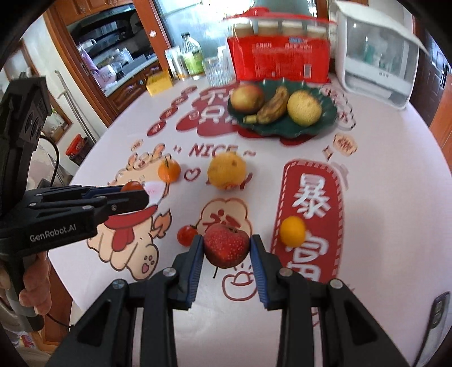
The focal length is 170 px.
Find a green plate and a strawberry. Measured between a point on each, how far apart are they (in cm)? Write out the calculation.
Green plate: pixel (282, 128), depth ≈ 29.2 cm
Strawberry: pixel (226, 245), depth ≈ 10.8 cm
Gap in the image plane ≈ 18.6 cm
Depth gap = 29.2 - 10.8 = 18.4 cm
Total distance = sqrt(gap in the image plane^2 + depth gap^2) = sqrt(18.6^2 + 18.4^2) = 26.2 cm
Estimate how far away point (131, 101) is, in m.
1.231
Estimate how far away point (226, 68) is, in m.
0.429
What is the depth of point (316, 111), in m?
0.251
